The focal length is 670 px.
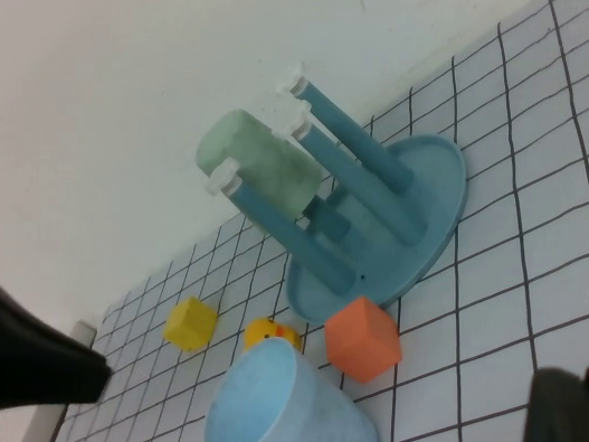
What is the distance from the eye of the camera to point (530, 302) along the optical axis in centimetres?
34.3

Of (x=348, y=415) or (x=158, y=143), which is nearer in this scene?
(x=348, y=415)

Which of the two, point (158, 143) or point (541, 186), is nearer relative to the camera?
point (541, 186)

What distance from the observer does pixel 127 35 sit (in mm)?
556

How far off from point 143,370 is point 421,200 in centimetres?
31.3

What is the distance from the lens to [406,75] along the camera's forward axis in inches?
21.74

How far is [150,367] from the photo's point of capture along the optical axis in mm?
607

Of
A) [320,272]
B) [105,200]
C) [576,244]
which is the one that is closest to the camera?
[576,244]

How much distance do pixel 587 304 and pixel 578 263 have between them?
0.025 metres

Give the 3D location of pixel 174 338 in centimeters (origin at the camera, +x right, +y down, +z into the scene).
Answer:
(-9.8, 9.6, 55.3)

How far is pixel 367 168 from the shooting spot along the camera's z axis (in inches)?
18.14

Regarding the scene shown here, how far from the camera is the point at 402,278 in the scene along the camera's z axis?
416 mm

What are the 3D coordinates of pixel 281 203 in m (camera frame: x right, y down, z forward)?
(-0.009, -0.012, 0.454)

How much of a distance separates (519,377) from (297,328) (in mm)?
183

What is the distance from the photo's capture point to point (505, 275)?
366 millimetres

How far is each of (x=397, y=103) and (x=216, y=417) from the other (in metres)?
0.310

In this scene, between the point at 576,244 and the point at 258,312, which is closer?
the point at 576,244

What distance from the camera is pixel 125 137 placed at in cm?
62.4

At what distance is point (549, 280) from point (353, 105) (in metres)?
0.278

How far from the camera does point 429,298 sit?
15.64 inches

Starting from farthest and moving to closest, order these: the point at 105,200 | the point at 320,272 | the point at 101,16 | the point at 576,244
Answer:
1. the point at 105,200
2. the point at 101,16
3. the point at 320,272
4. the point at 576,244

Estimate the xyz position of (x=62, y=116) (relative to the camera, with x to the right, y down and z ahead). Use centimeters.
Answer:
(-21.0, -9.4, 61.8)

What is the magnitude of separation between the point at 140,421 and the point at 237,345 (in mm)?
119
